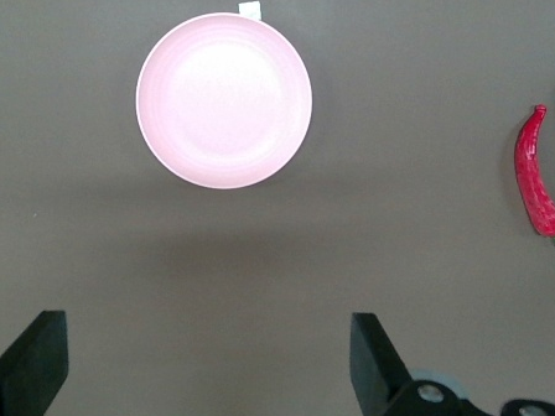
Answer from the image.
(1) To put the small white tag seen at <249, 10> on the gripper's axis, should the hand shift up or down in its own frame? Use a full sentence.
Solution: In the gripper's own frame, pointing straight at the small white tag seen at <249, 10> requires the gripper to move up.
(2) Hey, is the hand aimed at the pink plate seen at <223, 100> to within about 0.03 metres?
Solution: no
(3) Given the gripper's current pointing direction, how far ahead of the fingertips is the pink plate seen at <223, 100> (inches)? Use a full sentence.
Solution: Looking down the gripper's axis, the fingertips are behind the pink plate seen at <223, 100> by 16 inches.
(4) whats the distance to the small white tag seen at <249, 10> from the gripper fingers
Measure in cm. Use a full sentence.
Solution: The gap between the jaw tips and the small white tag seen at <249, 10> is about 44 centimetres.
